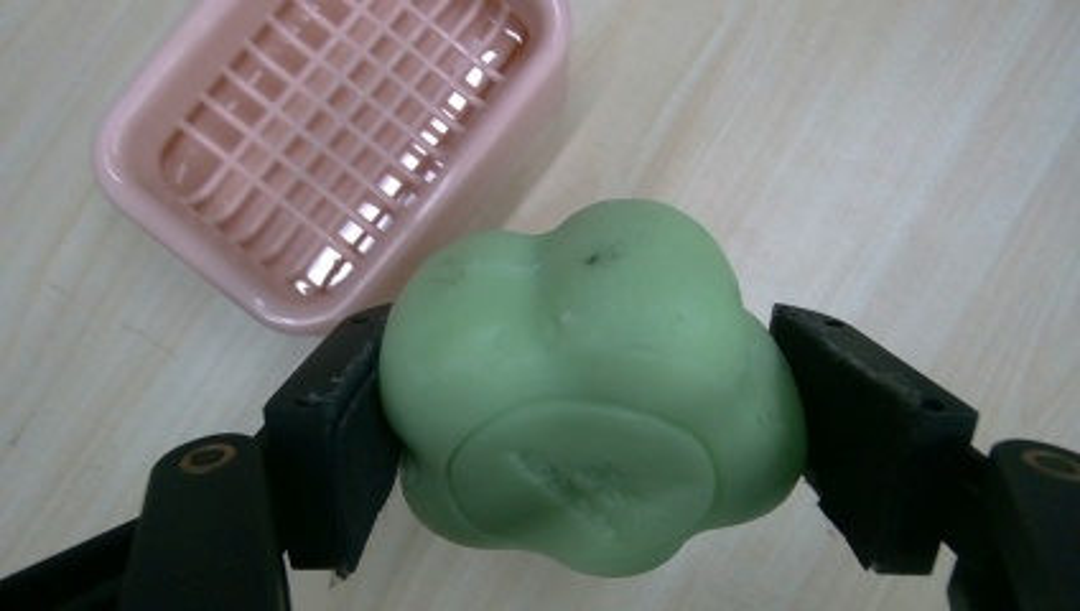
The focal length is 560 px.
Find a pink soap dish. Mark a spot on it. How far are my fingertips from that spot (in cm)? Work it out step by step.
Where the fingertips would meet: at (587, 342), depth ≈ 11.4 cm
Pink soap dish: at (317, 141), depth ≈ 16.5 cm
Ahead = object depth - fingertip depth = 16.5 - 11.4 = 5.1 cm
Right of the fingertips ≈ -7.7 cm
Down from the fingertips ≈ -5.7 cm
Distance = √(ahead² + right² + down²) = √(5.1² + (-7.7)² + (-5.7)²) = 10.9 cm
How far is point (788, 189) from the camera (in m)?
0.18
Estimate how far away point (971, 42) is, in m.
0.19
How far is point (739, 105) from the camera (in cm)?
18.5
